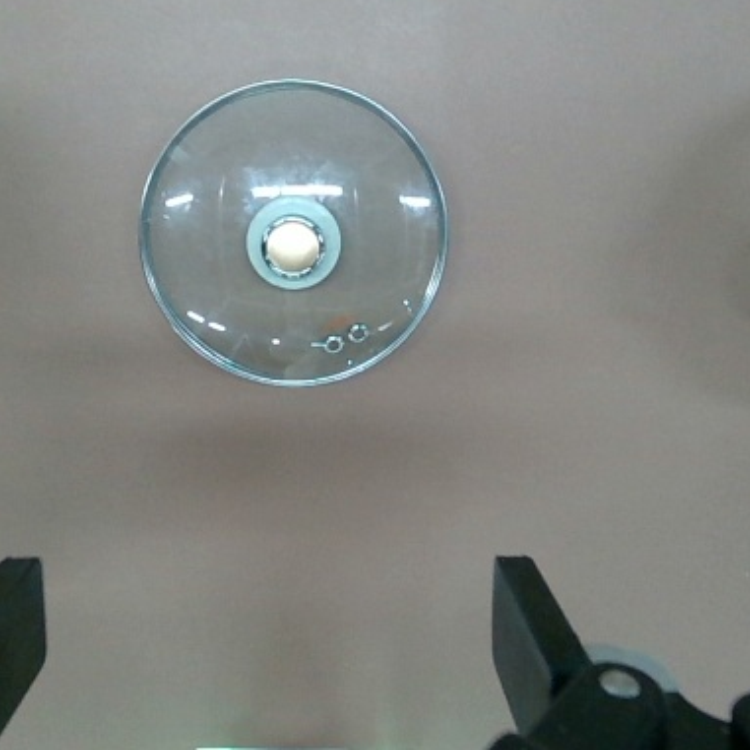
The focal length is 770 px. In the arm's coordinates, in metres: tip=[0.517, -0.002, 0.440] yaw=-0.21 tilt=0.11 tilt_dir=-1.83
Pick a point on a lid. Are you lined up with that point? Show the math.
Lid: pixel (294, 235)
Spot straight below the gripper: (308, 258)
Error right in the picture ≈ -0.011 m
Error up in the picture ≈ 0.018 m
Picture right, in the arm's axes = (cos(yaw), sin(yaw)) = (cos(-0.21), sin(-0.21)) = (0.978, -0.208)
Picture up, in the arm's axes = (-sin(yaw), cos(yaw)) = (0.208, 0.978)
Move = error right × picture right + error up × picture up = -0.011 × (0.978, -0.208) + 0.018 × (0.208, 0.978) = (-0.007, 0.020) m
Goal = tip + move = (0.517, -0.002) + (-0.007, 0.020) = (0.510, 0.018) m
Length of the move = √((-0.007)² + 0.020²) = 0.021 m
Lined up (within 0.02 m)? 0.021 ≥ 0.02, so no
